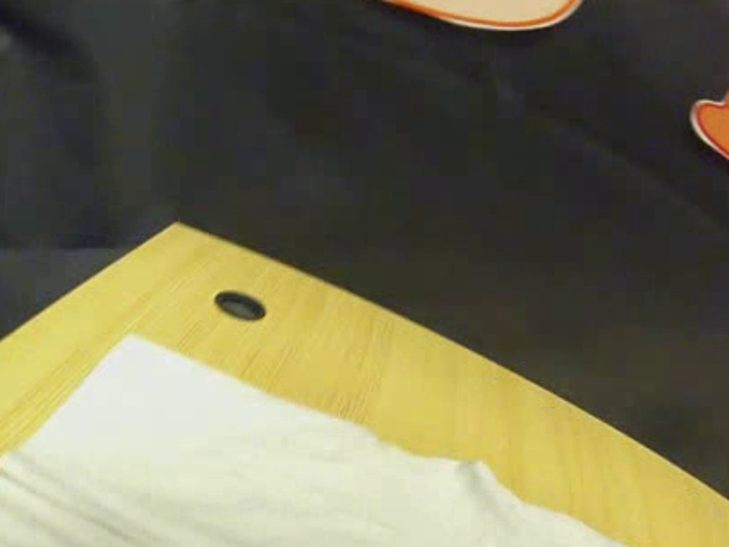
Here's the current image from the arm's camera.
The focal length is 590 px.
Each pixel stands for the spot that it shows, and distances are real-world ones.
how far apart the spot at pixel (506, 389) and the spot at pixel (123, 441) 499mm
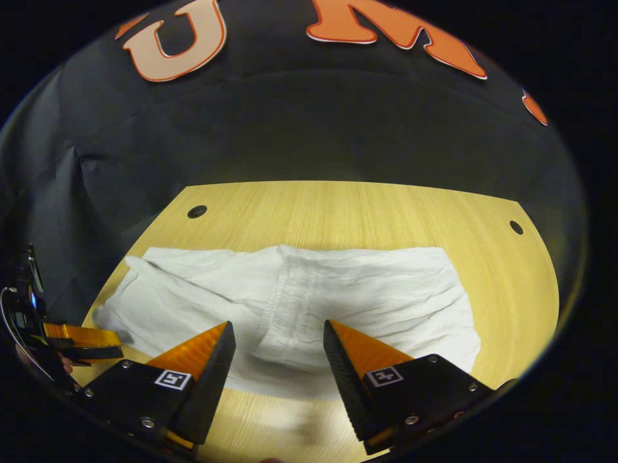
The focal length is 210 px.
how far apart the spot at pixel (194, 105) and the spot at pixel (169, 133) 140mm
